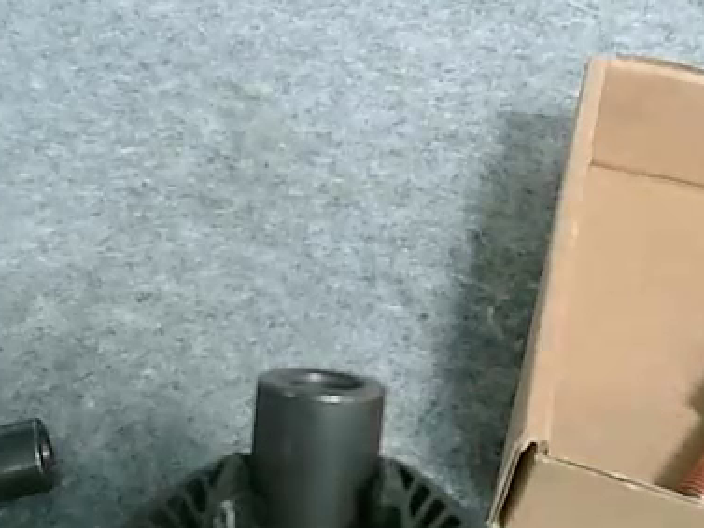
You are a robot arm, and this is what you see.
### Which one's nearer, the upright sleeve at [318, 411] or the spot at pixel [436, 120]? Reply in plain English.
Depth-wise, of the upright sleeve at [318, 411] and the spot at pixel [436, 120], the nearer is the upright sleeve at [318, 411].

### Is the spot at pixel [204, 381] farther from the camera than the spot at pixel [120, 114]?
No

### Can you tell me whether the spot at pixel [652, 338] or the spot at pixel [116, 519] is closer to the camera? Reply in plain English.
Between the spot at pixel [652, 338] and the spot at pixel [116, 519], the lens is nearest to the spot at pixel [116, 519].

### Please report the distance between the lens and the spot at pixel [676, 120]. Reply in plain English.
The camera is separated from the spot at pixel [676, 120] by 273 mm.

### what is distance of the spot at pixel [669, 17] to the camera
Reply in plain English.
In this image, the depth of the spot at pixel [669, 17] is roughly 366 mm.

